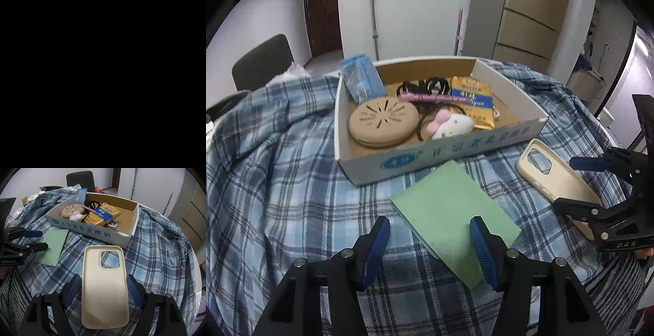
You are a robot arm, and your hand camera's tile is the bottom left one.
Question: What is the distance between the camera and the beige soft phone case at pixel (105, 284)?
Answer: That's 4.8 inches.

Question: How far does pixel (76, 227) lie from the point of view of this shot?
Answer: Depth: 6.2 inches.

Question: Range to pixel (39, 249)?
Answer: Approximately 4.8 inches.

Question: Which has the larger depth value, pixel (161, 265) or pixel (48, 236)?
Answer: Pixel (48, 236) is further.

